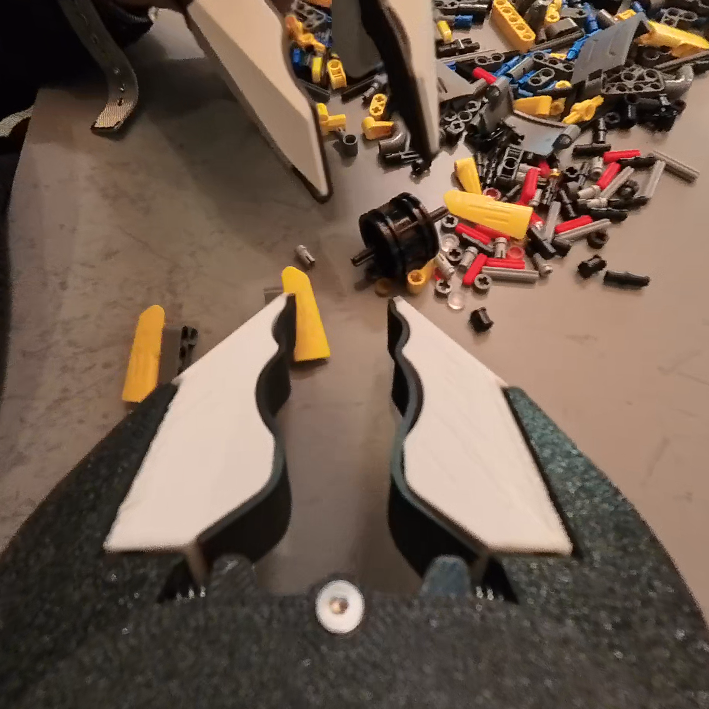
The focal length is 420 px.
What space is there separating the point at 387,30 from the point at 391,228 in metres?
0.06

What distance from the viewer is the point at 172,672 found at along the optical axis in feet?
0.15

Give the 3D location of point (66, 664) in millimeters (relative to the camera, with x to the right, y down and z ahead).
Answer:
(-33, 35, 49)

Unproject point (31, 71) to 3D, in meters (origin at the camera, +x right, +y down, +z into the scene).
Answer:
(-0.189, -0.166, 0.238)

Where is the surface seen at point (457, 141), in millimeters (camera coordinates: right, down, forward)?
(52, -108, 208)

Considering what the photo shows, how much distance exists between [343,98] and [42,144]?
0.17 m

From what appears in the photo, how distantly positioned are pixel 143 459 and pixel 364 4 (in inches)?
6.26

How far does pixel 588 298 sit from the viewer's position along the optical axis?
17.6 centimetres

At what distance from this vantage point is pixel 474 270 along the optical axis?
179 millimetres

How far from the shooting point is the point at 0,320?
0.19 m

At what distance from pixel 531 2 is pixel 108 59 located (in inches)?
9.34

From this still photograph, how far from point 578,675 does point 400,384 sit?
69 mm

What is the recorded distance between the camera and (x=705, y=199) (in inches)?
7.46

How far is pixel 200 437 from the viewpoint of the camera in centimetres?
8.1

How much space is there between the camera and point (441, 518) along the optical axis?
0.07 meters

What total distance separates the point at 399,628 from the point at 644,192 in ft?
0.71

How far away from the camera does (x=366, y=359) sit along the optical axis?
0.568ft

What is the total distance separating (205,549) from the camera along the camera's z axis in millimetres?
64
